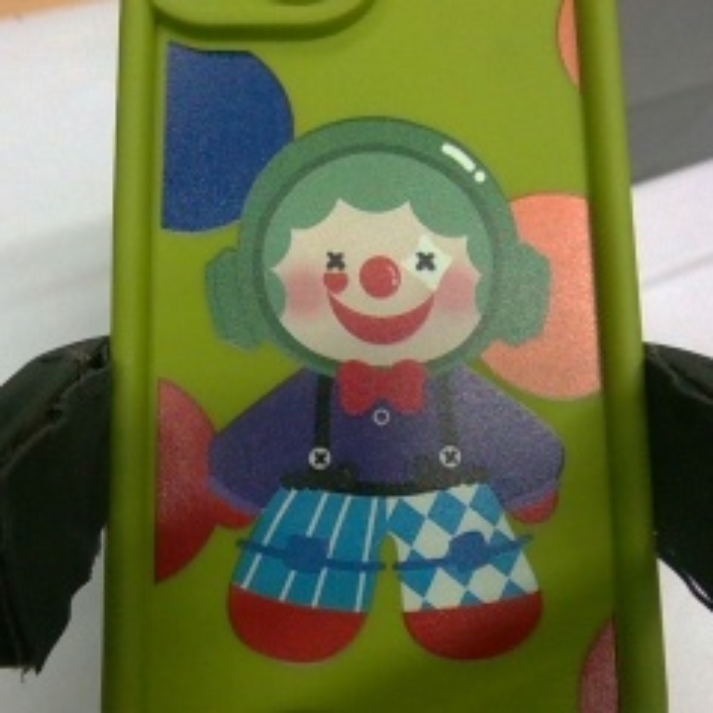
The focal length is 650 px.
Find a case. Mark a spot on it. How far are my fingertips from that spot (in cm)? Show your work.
Where the fingertips would meet: pixel (367, 400), depth ~ 11.4 cm
Case: pixel (378, 554), depth ~ 8.1 cm
Ahead = object depth - fingertip depth = 8.1 - 11.4 = -3.3 cm
Right of the fingertips ~ -0.1 cm
Down from the fingertips ~ 1.7 cm
Straight-line distance = sqrt(ahead**2 + right**2 + down**2) = sqrt((-3.3)**2 + (-0.1)**2 + 1.7**2) = 3.7 cm
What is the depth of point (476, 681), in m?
0.080
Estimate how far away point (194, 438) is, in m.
0.083
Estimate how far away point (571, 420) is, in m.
0.083
